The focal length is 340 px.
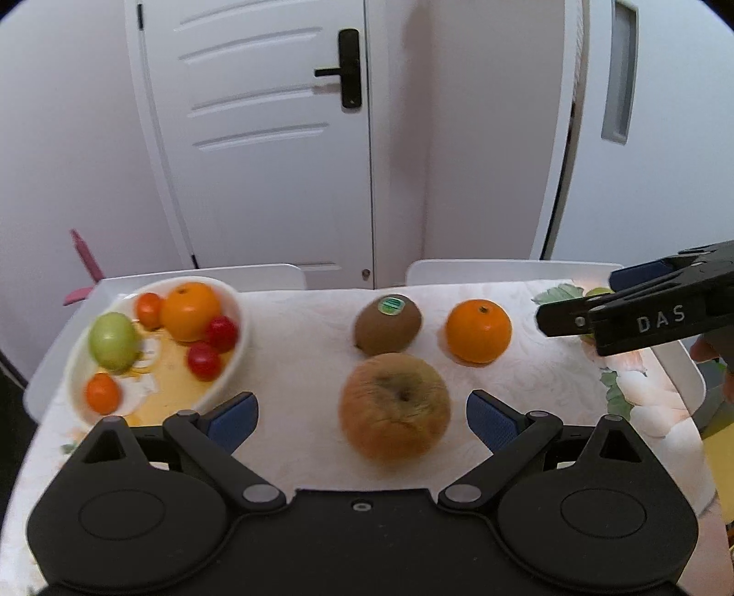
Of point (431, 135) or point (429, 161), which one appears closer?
point (431, 135)

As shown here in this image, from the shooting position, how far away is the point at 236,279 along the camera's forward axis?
340 mm

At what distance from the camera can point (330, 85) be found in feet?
2.876

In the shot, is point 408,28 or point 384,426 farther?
point 408,28

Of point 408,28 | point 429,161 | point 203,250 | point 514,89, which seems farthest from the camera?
point 203,250

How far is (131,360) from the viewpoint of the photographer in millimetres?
266

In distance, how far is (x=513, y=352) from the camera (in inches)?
11.30

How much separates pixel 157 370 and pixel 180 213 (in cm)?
112.3

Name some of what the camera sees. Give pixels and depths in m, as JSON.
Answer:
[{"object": "kiwi", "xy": [388, 324], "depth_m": 0.274}, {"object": "apple", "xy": [395, 408], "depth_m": 0.186}, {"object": "corner bowl", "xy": [230, 367], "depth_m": 0.239}, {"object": "table", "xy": [294, 321], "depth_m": 0.322}]

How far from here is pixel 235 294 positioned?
0.304 meters

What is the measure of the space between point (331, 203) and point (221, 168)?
42.5 centimetres

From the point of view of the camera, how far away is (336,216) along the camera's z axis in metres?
1.198

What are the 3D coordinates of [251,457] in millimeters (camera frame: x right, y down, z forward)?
(-81, 98, 220)

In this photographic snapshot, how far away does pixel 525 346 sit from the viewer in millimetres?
291

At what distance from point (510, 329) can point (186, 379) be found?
0.279 m

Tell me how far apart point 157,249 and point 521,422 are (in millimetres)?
1349

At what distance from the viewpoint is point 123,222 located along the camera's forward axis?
887 millimetres

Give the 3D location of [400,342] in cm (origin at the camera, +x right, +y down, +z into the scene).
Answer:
(2.9, 1.9, 28.0)
